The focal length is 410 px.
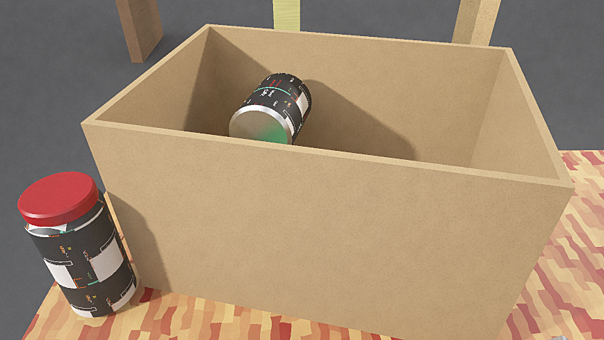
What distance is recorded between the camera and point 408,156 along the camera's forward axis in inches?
23.13

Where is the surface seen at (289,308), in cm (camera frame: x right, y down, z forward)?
(-1.3, 14.7, 43.8)

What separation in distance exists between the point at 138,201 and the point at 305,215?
0.162 metres

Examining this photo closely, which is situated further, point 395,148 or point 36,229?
point 395,148

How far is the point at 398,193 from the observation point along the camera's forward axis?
1.027ft

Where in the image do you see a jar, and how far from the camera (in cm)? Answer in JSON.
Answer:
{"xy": [78, 242], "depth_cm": 37.8}

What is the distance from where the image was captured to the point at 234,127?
45.7 cm

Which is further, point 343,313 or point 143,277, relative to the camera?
point 143,277

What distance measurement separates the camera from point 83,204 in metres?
0.369

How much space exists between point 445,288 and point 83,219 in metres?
0.332

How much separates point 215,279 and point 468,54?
0.387m

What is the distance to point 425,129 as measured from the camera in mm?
556

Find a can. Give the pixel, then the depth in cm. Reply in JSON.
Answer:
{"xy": [273, 110], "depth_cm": 43.8}

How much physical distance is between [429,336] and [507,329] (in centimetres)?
9.2

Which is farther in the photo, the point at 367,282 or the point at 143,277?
the point at 143,277

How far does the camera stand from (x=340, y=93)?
553mm

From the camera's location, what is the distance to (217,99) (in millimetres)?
596

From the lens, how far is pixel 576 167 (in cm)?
65.6

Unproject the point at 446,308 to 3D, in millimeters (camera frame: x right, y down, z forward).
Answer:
(134, 128, 380)
